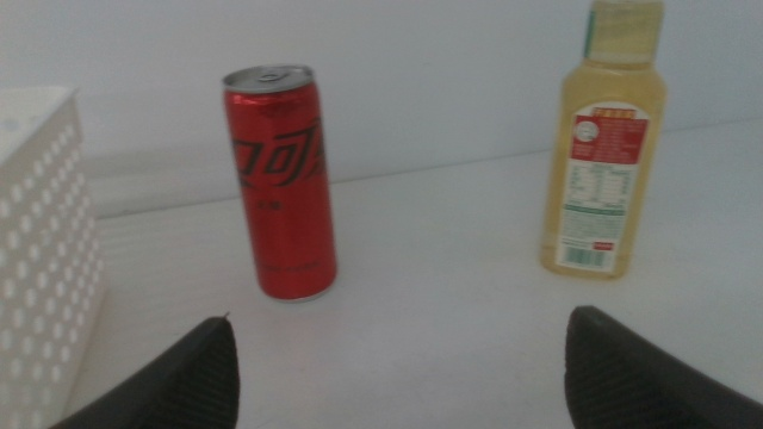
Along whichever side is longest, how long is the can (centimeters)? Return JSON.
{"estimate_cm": 15.3}
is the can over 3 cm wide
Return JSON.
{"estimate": true}
